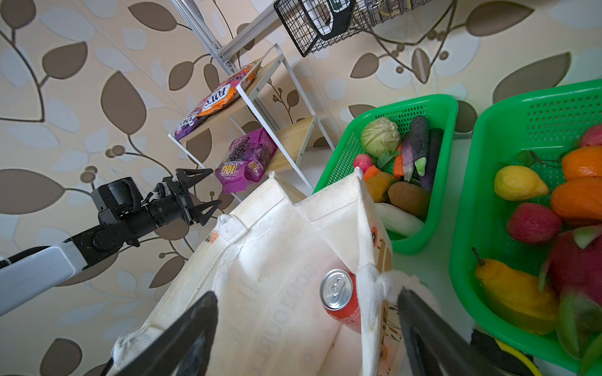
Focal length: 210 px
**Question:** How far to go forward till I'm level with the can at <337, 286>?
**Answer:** 5.9 inches

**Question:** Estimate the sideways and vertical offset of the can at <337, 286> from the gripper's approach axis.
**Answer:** 1.8 inches right, 7.0 inches down

